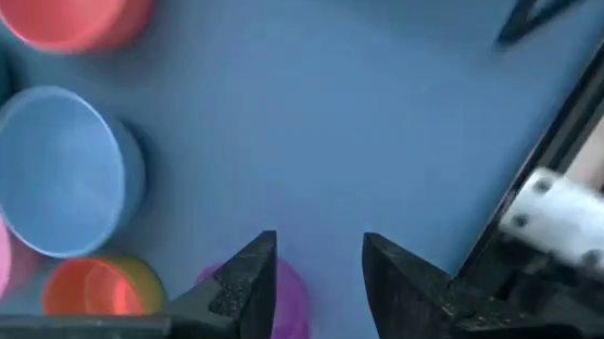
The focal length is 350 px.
> The gripper should point straight at the purple bowl near (290, 309). How far must it move in each in-plane direction in inches? Roughly is fine. Use a full sentence.
Aiming the tool tip at the purple bowl near (290, 309) without moving forward requires 0 inches to the left and 6 inches down.
> What is the remaining forward travel for the fingers to reach the purple bowl near (290, 309) in inches? Roughly is fine. Use a full sentence.
Looking down the gripper's axis, the fingertips are behind the purple bowl near (290, 309) by 6 inches.
